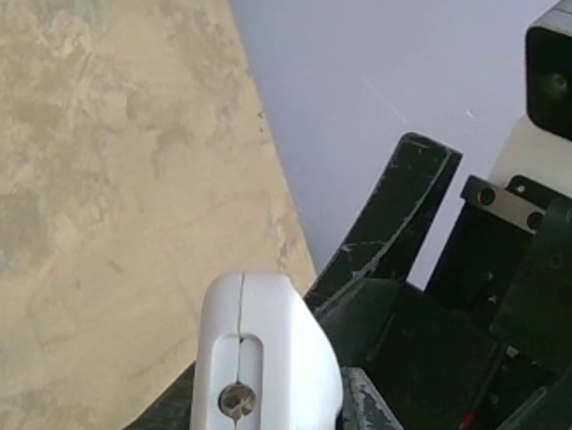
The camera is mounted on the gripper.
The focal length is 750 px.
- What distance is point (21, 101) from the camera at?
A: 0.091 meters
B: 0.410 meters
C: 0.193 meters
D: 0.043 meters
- B: 0.410 meters
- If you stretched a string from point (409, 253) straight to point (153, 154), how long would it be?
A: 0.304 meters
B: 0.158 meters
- A: 0.304 meters
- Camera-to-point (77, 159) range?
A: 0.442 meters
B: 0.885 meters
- A: 0.442 meters
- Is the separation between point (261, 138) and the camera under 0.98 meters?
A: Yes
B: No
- A: Yes
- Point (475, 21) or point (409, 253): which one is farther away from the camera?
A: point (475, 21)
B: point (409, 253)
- A: point (475, 21)
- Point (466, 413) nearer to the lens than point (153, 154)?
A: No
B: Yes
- B: Yes
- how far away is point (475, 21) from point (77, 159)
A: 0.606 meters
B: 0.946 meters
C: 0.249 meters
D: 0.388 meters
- D: 0.388 meters
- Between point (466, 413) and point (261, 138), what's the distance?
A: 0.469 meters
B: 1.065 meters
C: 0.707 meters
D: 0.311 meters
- A: 0.469 meters
